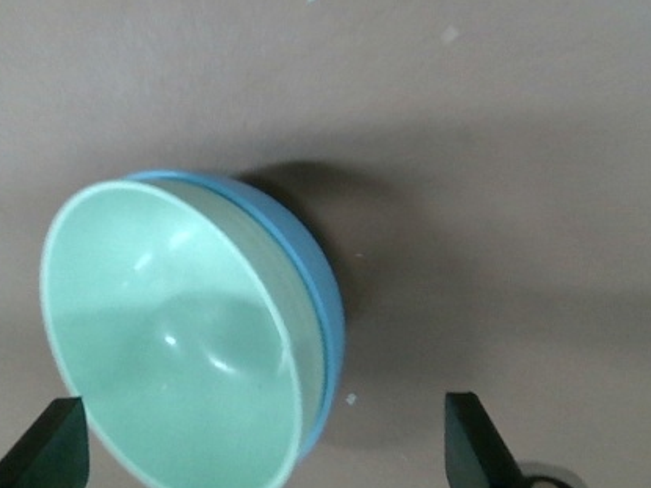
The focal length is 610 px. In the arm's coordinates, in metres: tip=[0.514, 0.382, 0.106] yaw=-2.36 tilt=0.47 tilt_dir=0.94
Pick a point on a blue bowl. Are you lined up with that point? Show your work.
Blue bowl: pixel (300, 256)
Where the gripper would land: (391, 281)
Error right in the picture: about -0.021 m
Error up in the picture: about 0.022 m
Picture right, in the arm's axes = (cos(yaw), sin(yaw)) = (cos(-2.36), sin(-2.36)) = (-0.710, -0.704)
Picture up, in the arm's axes = (-sin(yaw), cos(yaw)) = (0.704, -0.710)
Move = error right * picture right + error up * picture up = -0.021 * (-0.710, -0.704) + 0.022 * (0.704, -0.710) = (0.030, -0.001) m
Goal = tip + move = (0.514, 0.382) + (0.030, -0.001) = (0.544, 0.381) m
Distance to move = sqrt(0.030^2 + (-0.001)^2) = 0.030 m
Lined up (within 0.02 m)? 0.030 >= 0.02, so no
